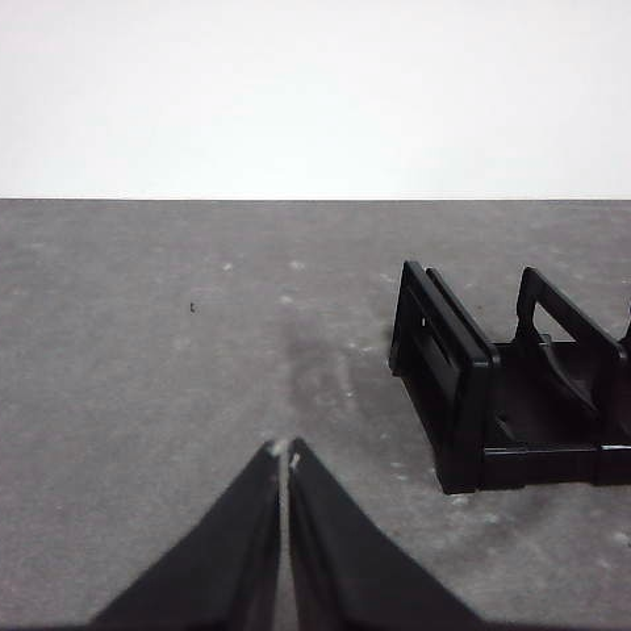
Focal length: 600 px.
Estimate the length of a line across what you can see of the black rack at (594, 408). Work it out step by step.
Real size ≈ 12.1 cm
Opposite edges: (542, 275), (542, 483)
Apparent size = 483 - 275 = 208 px
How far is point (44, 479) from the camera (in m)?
0.304
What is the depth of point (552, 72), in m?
0.677
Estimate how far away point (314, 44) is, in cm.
64.2
